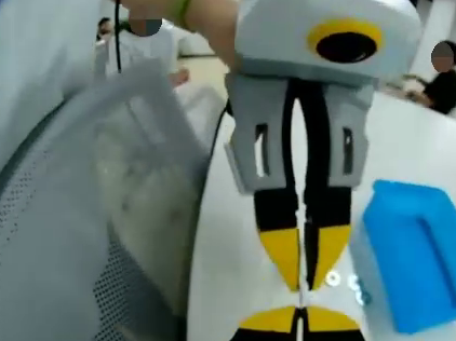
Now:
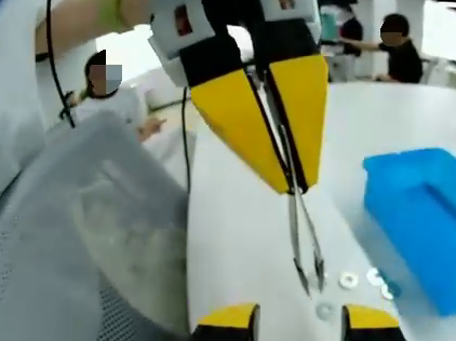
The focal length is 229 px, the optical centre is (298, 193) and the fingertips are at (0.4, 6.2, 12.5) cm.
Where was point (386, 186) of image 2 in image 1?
[386, 209]
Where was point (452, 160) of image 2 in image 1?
[448, 204]
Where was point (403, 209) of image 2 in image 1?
[394, 234]
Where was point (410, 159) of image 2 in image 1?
[413, 192]
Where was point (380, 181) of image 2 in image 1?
[383, 204]
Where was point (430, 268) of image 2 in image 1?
[401, 289]
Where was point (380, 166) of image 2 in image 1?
[387, 191]
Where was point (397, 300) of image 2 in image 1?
[366, 307]
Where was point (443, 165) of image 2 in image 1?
[439, 206]
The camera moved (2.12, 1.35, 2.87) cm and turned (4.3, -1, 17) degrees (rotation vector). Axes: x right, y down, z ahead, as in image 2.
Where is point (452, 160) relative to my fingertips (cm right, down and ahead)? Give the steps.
In image 1: (448, 204)
Lens distortion: significant, but it mostly cancels in the depth
Corrected for the turn = (448, 204) rotated by (-4.3, 1, -17) degrees = (453, 176)
Parallax in y = 176 - 160 = 16 px
Pixels from centre = 176 - 193 = -17 px
Depth = (focal length * move down - pixels from centre * move ahead) / parallax = (229 * 1.35 - (-17) * 2.87) / 16 = (309.15 - (-48.79)) / 16 = 357.94 / 16 = 22.4 cm
Right of the camera ≈ 18.2 cm
Down from the camera ≈ -3.9 cm
Offset = (right, down, depth) - fingertips = (18.2, -3.9, 22.4) - (0.4, 6.2, 12.5) = (17.8, -10.1, 9.9) cm
If I closed now, would that point be between the fingertips? no
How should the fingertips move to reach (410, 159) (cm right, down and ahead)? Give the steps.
In image 1: (413, 192)
Lens distortion: significant, but it mostly cancels in the depth
Corrected for the turn = (413, 192) rotated by (-4.3, 1, -17) degrees = (415, 175)
Parallax in y = 175 - 159 = 16 px
Pixels from centre = 175 - 193 = -18 px
Depth = (focal length * move down - pixels from centre * move ahead) / parallax = (229 * 1.35 - (-18) * 2.87) / 16 = (309.15 - (-51.66)) / 16 = 360.81 / 16 = 22.6 cm
Right of the camera ≈ 12.1 cm
Down from the camera ≈ -3.7 cm
Offset = (right, down, depth) - fingertips = (12.1, -3.7, 22.6) - (0.4, 6.2, 12.5) = (11.7, -9.9, 10.1) cm
If I closed now, would that point be between the fingertips? no
